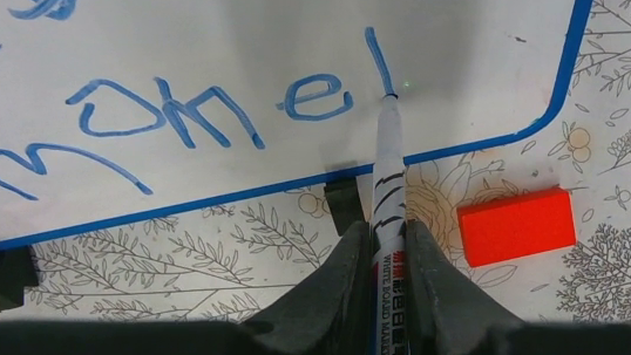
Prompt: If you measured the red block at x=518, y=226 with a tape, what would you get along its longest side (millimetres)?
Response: ~50 mm

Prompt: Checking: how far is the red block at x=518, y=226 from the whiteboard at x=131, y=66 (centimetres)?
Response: ~17 cm

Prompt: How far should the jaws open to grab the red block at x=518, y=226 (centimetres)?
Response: ~3 cm

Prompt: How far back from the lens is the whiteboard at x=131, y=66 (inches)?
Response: ~6 in

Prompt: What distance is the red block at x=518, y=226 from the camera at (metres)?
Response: ~0.23 m

